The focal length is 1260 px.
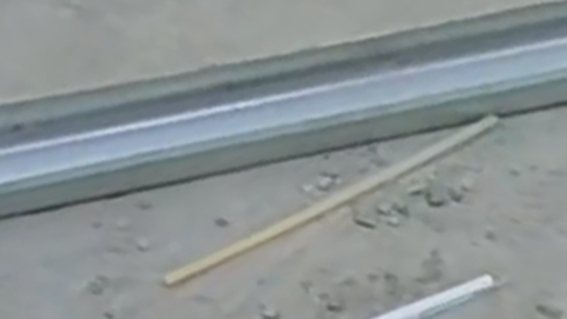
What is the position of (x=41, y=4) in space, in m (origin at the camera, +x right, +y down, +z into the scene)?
(-0.187, -0.120, 0.967)

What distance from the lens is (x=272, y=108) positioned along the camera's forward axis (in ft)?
2.939

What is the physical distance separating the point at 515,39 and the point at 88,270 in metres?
0.361

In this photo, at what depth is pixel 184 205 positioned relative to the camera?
853mm

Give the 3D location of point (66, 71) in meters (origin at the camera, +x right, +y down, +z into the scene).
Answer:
(-0.160, -0.065, 0.919)

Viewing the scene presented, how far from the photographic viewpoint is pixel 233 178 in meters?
0.864

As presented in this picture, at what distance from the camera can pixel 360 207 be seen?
84.9 cm

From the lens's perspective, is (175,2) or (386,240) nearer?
(386,240)

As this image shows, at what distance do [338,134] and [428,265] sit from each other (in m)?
0.119

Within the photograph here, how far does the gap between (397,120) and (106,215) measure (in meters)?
0.214

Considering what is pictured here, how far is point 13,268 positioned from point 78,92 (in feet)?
0.505

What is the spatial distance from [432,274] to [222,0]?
0.926 ft

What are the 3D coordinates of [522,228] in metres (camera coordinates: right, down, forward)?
(0.158, 0.046, 0.843)

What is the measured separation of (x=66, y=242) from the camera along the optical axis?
819 mm

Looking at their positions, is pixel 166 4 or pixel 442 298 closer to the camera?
pixel 442 298

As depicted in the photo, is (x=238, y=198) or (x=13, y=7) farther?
(x=13, y=7)

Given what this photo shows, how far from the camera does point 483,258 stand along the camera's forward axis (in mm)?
828

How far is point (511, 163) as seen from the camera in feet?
2.873

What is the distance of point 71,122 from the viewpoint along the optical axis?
88.8 cm

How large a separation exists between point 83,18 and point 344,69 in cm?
20.5

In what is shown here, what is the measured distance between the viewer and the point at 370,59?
0.926 meters
